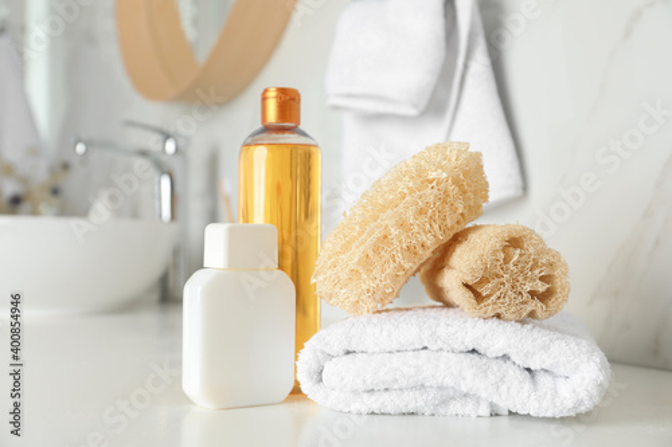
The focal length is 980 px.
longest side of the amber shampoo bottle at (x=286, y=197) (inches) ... 9.3
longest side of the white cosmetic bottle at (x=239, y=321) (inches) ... 5.3
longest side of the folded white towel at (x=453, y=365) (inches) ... 8.6
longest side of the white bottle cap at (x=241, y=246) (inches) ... 2.1
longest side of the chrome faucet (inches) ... 11.2
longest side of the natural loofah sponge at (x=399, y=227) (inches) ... 6.0
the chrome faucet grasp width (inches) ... 1.8
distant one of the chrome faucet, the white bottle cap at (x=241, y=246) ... chrome faucet
